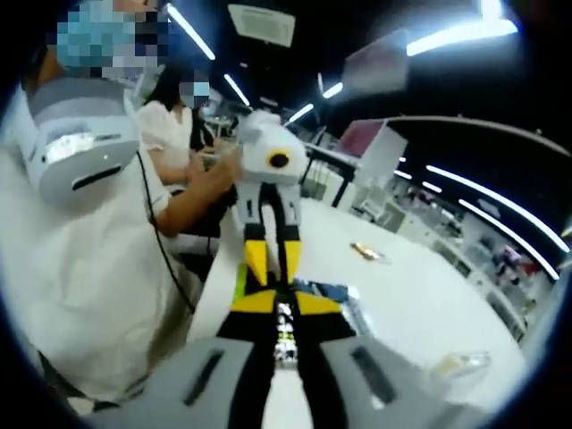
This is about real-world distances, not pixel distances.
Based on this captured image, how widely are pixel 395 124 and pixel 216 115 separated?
16.171ft

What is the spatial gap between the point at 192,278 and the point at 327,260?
0.842 feet

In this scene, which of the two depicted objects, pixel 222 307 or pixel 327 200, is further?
pixel 327 200

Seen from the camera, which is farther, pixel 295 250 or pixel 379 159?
pixel 379 159

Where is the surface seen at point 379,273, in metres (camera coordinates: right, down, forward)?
(0.198, 0.128, 0.339)

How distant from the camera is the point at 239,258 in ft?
0.722

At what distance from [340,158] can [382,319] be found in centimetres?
59.4

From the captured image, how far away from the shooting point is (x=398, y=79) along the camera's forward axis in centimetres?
48.2

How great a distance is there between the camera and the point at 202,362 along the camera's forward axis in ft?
0.143

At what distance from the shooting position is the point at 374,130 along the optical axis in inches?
26.93

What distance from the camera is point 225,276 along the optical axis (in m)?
0.182

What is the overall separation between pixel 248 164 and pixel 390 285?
33.3cm

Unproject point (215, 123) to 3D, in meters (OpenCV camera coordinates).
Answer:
(-1.990, -2.558, 4.769)

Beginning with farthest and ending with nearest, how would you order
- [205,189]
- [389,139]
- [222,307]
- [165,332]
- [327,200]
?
[389,139]
[327,200]
[205,189]
[165,332]
[222,307]

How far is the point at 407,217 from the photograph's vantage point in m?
2.463

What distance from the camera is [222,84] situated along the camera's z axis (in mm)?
4479

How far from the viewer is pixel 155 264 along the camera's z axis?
0.740 ft

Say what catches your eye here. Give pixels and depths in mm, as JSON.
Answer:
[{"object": "gold wrapper", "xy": [366, 252], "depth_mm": 395}, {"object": "packet", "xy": [332, 293], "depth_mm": 222}]
